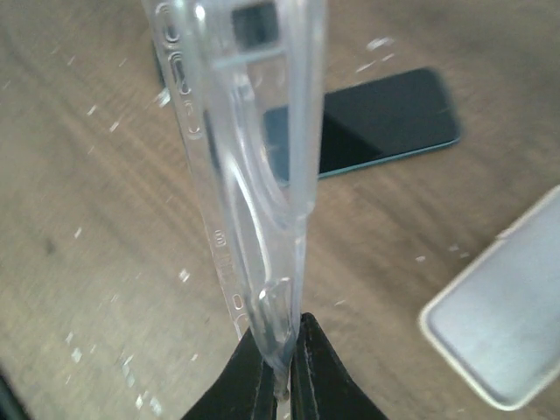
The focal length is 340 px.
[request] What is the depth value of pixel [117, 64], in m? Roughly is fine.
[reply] 0.34 m
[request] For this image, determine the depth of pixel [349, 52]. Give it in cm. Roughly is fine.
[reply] 30 cm
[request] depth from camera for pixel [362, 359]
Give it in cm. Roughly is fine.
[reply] 24 cm
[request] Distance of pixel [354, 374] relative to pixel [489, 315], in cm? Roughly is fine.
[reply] 10 cm
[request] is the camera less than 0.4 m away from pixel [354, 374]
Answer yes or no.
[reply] Yes
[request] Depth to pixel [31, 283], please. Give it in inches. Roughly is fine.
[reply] 11 in
